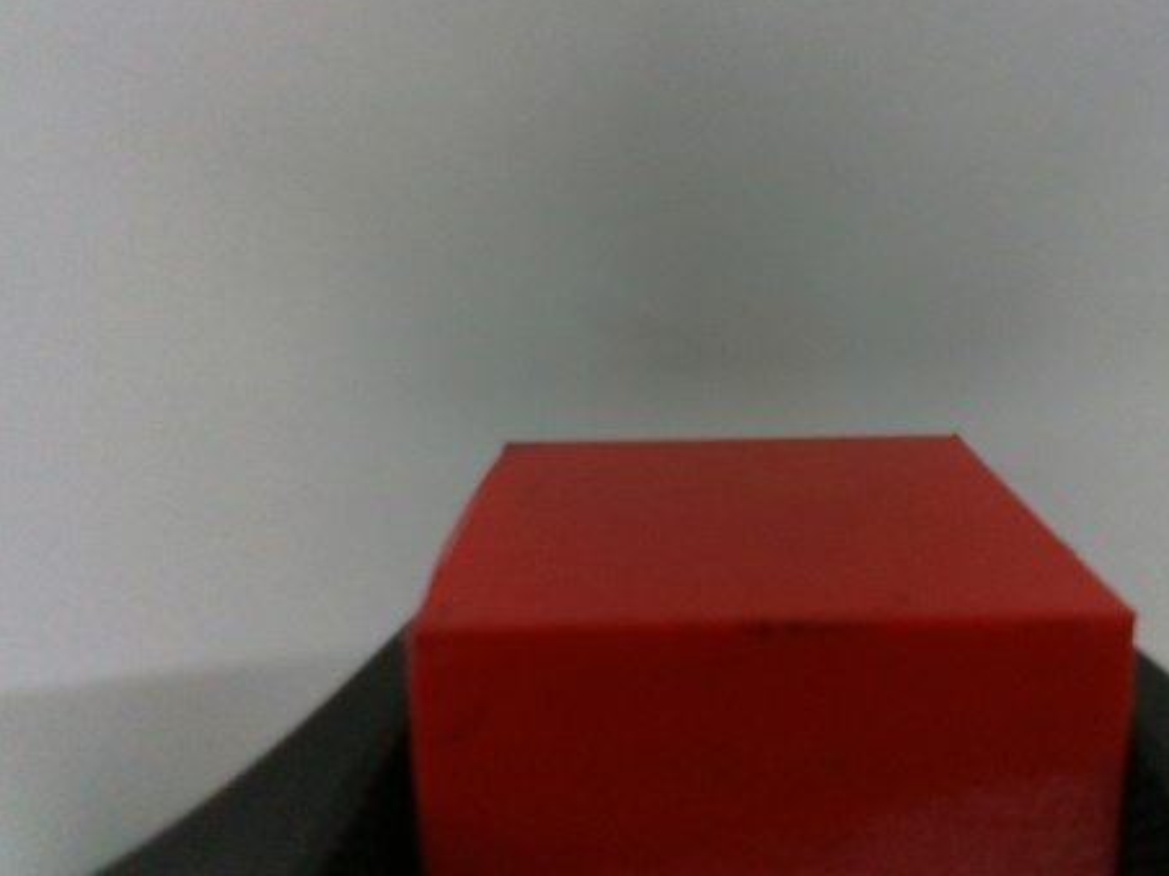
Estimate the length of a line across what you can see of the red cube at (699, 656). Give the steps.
Actual size ≈ 5.0 cm
Endpoints: (409, 656), (1131, 656)
Apparent size = 1131 − 409 = 722 px
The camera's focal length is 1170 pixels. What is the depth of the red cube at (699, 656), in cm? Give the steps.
Depth = focal length × actual size ÷ apparent size = 1170 × 5.0 ÷ 722 = 8.1 cm
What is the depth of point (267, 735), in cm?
18.4
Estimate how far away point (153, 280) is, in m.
0.172
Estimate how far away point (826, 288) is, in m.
0.173
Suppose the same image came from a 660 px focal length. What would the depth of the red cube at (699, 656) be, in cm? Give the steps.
Depth = focal length × actual size ÷ apparent size = 660 × 5.0 ÷ 722 = 4.6 cm
